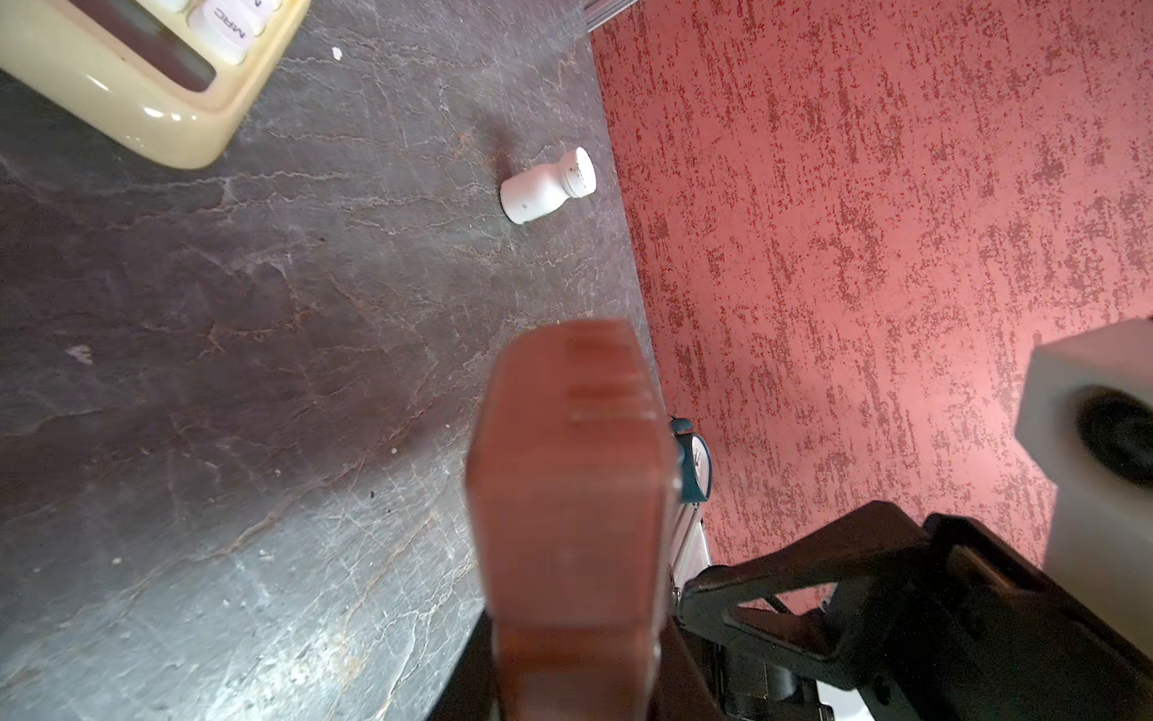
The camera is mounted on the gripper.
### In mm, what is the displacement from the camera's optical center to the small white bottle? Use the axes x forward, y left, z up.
(314, 26, 122)

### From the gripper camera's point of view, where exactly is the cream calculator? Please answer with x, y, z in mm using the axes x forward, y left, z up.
(130, 133, 86)

